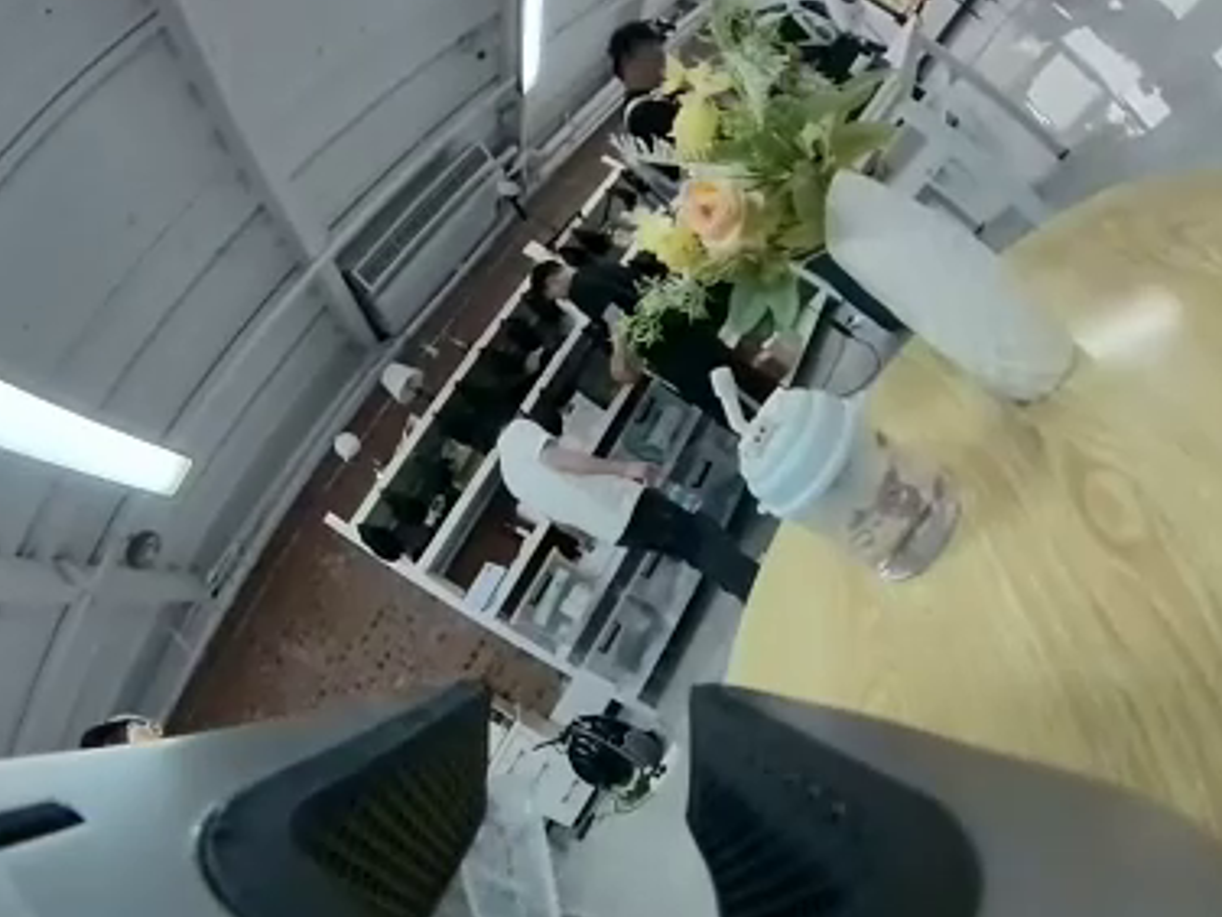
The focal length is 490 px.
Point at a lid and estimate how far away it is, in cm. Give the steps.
Position in the image: (791, 453)
Endpoints: (766, 507), (823, 394)
Size in pixels = sqrt((823 - 766)^2 + (507 - 394)^2) = 127 px
Physical size ≈ 8.5 cm
Depth = focal length * physical size / size in pixels = 490 * 8.5 / 127 = 32.8 cm
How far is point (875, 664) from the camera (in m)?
0.297
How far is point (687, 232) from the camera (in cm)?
30.0
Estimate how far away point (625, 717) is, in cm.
255.4
